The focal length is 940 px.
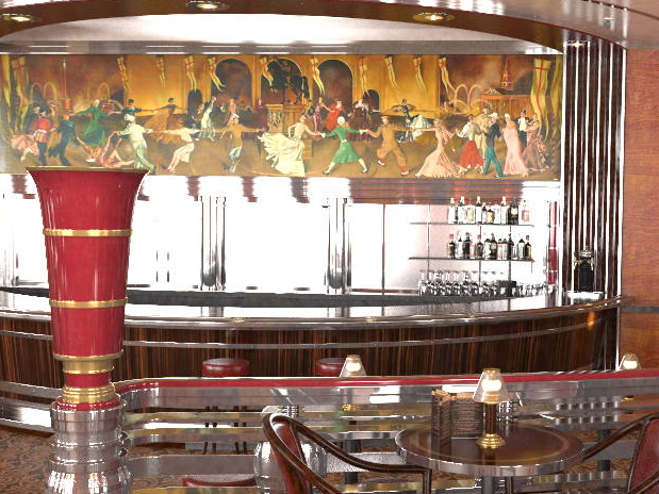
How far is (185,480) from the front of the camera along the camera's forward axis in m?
4.05

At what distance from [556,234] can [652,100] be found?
170cm

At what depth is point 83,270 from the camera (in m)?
3.04

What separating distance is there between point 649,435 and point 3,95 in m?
9.20

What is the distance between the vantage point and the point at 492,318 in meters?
7.66

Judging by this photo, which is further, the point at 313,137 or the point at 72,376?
the point at 313,137

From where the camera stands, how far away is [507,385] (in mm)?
3550

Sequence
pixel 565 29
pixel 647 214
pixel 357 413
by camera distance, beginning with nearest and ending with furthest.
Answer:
pixel 357 413, pixel 565 29, pixel 647 214

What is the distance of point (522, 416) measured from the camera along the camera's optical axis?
26.7 feet

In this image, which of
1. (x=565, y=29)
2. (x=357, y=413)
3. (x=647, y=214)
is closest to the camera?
(x=357, y=413)

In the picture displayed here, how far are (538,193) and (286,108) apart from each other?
2867 millimetres

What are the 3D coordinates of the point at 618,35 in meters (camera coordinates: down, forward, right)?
(-2.06, 9.00, 2.80)

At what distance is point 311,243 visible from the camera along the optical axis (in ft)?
34.6

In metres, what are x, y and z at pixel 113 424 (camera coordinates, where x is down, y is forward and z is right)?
(0.57, 3.12, -0.70)

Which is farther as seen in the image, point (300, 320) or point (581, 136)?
point (581, 136)

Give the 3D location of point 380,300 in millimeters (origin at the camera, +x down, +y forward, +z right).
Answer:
(571, 10016, 545)

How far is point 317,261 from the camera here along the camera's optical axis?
10553 mm

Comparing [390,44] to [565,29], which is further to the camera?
[390,44]

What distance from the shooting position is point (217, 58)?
10.4 m

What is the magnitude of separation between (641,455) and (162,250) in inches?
320

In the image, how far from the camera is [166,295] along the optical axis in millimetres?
10356

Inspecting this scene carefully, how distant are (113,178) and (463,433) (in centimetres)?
144

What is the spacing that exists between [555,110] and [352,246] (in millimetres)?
2646
